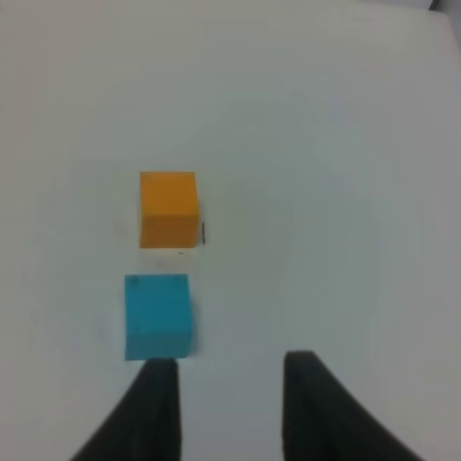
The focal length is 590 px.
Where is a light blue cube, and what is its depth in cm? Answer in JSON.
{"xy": [158, 314], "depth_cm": 36.3}
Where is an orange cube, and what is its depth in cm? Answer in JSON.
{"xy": [167, 207], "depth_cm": 41.0}
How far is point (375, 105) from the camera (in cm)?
58.1
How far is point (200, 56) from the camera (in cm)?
59.7
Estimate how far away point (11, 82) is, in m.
0.536
